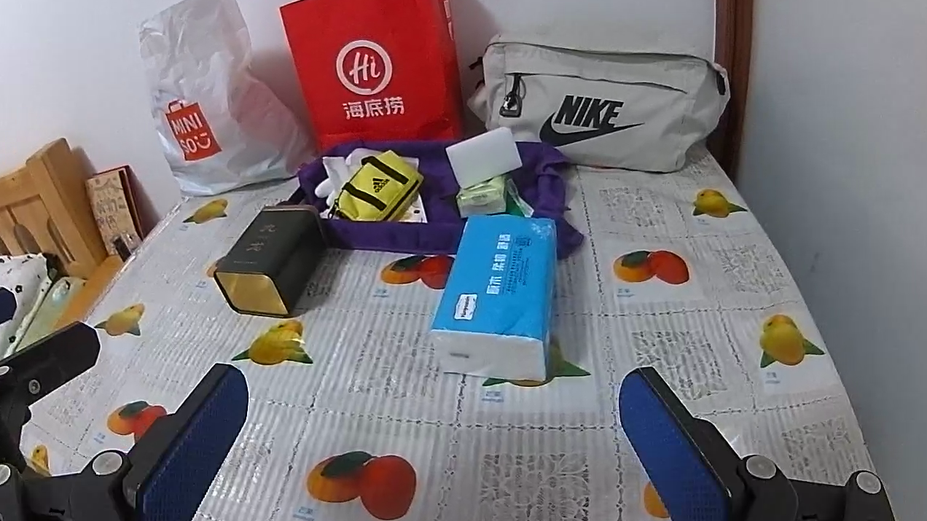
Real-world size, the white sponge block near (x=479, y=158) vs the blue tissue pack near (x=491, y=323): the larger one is the blue tissue pack.
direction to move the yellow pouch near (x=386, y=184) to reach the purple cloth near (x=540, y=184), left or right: right
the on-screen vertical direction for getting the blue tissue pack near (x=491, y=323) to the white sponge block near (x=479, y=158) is up
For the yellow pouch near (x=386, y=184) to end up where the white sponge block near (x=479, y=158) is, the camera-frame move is 0.113 m to the right, 0.031 m up and 0.010 m back.
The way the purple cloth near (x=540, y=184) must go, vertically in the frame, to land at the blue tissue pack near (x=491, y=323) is down.
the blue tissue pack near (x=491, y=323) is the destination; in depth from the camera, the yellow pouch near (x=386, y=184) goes closer
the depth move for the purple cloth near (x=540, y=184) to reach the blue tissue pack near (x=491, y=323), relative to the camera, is closer
